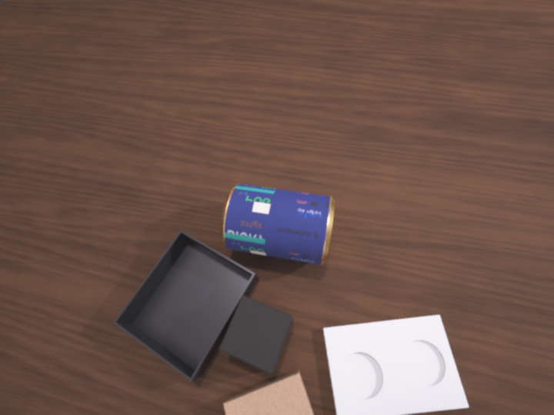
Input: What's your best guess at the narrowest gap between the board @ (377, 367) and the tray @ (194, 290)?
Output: around 3 inches
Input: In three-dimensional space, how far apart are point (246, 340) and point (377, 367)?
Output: around 5 inches
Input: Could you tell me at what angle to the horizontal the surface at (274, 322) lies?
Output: around 0°
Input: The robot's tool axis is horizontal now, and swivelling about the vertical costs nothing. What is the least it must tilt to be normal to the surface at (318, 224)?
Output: around 79°
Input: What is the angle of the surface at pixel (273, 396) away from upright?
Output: around 90°
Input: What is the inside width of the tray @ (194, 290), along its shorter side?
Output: around 4 inches
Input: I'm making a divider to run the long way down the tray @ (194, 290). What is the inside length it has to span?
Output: around 4 inches
